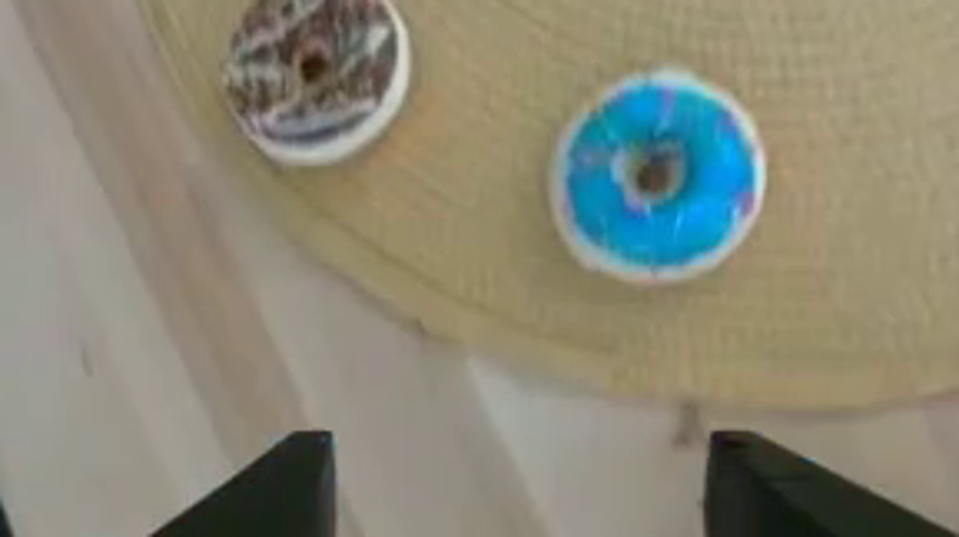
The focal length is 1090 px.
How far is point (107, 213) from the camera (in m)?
0.306
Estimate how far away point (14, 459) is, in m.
0.308
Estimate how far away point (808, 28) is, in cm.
25.5
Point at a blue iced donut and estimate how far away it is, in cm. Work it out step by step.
Pixel: (662, 177)
Endpoints: (552, 177), (764, 177)
Span in pixels = 764 − 552 = 212 px
Physical span ≈ 4.8 cm
Depth = focal length × physical span / span in pixels = 1090 × 4.8 / 212 = 24.7 cm
